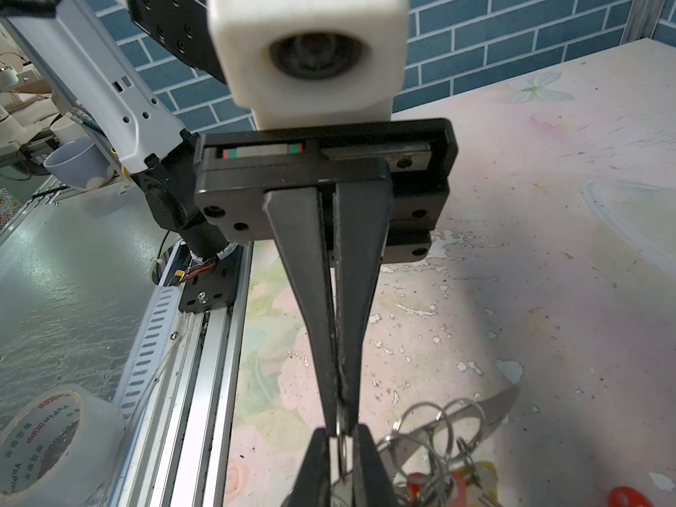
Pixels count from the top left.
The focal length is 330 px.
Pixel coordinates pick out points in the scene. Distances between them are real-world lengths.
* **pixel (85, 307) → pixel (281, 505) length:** 390 millimetres
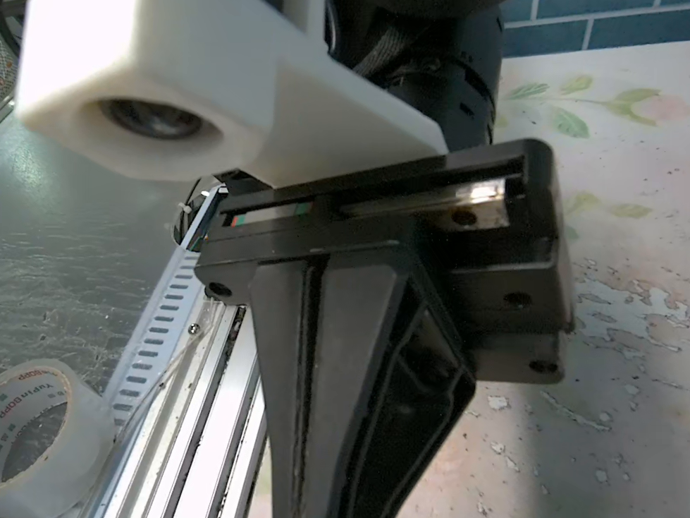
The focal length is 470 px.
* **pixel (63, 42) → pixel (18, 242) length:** 537 millimetres
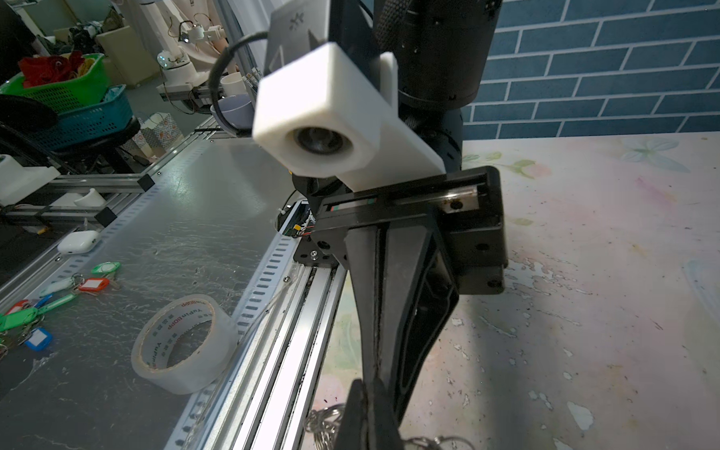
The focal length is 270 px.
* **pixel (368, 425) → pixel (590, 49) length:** 692 millimetres
